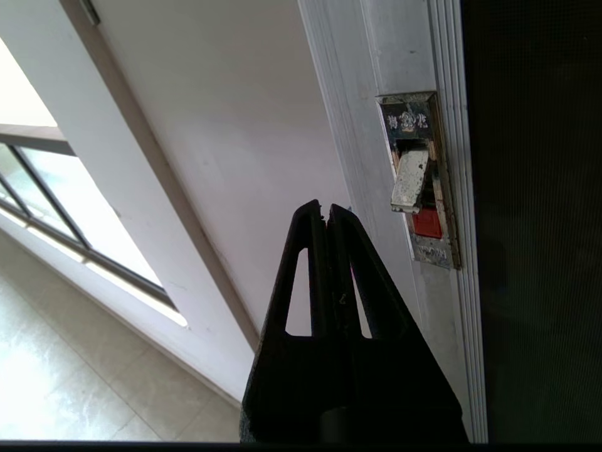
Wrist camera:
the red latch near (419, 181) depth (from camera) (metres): 0.19
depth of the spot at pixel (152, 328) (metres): 2.03
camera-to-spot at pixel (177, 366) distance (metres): 2.08
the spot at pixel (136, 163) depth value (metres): 0.93
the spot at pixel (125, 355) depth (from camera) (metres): 2.27
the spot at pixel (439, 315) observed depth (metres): 0.25
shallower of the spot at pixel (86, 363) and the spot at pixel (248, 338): spot at pixel (248, 338)
